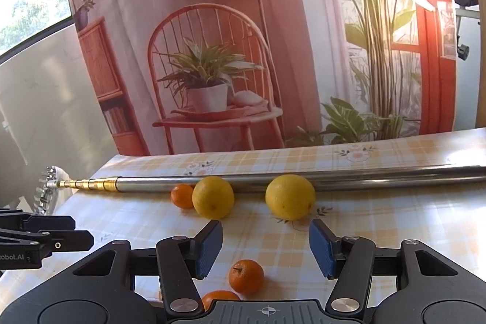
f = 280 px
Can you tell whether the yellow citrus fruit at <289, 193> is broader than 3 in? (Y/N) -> N
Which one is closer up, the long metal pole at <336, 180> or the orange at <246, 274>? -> orange
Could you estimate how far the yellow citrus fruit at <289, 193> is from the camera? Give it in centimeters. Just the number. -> 30.5
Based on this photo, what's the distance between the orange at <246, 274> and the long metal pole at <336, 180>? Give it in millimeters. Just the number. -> 170
